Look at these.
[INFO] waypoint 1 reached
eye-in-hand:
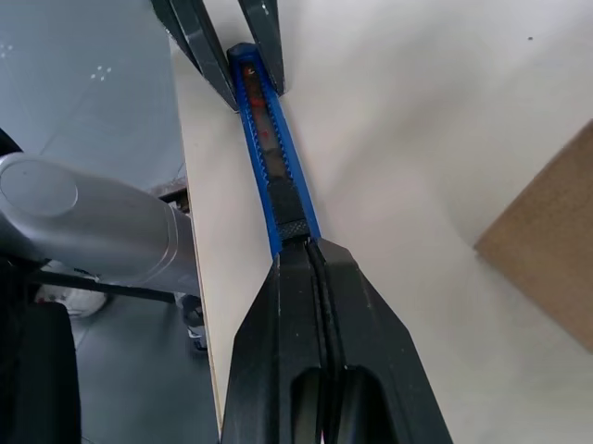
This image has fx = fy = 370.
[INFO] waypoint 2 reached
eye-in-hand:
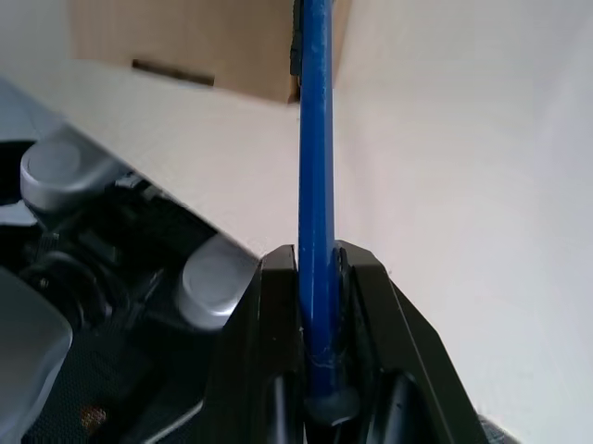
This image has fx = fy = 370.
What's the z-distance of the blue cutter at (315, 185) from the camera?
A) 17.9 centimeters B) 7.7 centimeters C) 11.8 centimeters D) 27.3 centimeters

B) 7.7 centimeters

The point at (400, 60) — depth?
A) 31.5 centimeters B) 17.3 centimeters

B) 17.3 centimeters

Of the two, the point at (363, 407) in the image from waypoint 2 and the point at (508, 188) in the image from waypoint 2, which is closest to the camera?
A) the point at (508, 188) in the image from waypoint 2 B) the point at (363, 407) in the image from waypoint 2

B) the point at (363, 407) in the image from waypoint 2

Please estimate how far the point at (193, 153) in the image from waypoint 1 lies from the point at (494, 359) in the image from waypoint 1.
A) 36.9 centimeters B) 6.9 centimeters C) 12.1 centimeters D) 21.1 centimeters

C) 12.1 centimeters

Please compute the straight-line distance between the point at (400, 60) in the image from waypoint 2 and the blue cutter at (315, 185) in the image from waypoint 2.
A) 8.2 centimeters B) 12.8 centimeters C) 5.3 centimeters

B) 12.8 centimeters

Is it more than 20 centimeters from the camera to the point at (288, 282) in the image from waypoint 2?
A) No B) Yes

A) No

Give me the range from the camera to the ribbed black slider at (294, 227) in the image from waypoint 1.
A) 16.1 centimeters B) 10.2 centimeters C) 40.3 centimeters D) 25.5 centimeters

B) 10.2 centimeters

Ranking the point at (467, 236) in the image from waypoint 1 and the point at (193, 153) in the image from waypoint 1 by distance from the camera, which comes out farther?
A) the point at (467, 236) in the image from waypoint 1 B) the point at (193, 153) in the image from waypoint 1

B) the point at (193, 153) in the image from waypoint 1

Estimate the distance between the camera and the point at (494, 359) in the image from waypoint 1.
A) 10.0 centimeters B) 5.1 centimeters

A) 10.0 centimeters

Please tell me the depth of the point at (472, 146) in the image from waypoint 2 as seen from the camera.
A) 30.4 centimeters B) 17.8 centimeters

B) 17.8 centimeters

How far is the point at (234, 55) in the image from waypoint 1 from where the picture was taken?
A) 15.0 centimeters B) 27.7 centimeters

A) 15.0 centimeters

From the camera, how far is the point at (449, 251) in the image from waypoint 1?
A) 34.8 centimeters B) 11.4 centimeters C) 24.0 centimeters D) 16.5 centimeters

B) 11.4 centimeters

